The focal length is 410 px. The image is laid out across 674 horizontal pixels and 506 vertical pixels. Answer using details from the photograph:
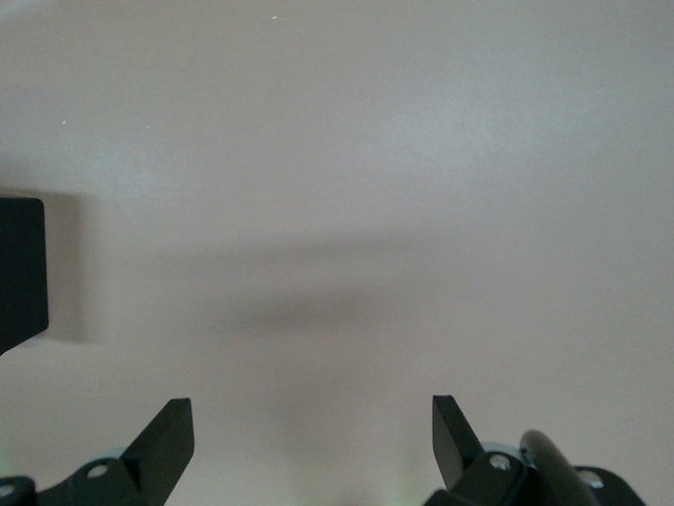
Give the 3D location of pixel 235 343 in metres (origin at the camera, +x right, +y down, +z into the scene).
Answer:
(-0.164, 0.139, 0.642)

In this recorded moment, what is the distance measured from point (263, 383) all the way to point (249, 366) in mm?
36

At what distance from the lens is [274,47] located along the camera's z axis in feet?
1.820

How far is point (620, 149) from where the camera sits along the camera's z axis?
0.517 meters

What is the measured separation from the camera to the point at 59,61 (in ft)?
1.968

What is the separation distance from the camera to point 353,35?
0.538 m

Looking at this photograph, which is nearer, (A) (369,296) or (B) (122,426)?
(A) (369,296)

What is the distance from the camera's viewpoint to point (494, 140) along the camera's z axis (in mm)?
537

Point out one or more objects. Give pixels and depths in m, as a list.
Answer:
- box (20, 271): 0.608 m

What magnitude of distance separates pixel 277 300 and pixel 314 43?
36.7cm

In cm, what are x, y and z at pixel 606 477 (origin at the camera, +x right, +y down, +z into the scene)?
(6.2, 5.2, 9.4)

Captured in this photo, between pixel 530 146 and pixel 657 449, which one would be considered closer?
pixel 530 146

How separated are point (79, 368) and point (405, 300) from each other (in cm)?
56.6

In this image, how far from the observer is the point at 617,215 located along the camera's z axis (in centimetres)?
53.2

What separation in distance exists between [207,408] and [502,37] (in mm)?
697

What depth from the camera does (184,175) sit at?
23.81 inches

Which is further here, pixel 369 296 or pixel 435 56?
pixel 369 296

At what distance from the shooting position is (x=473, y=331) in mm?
586
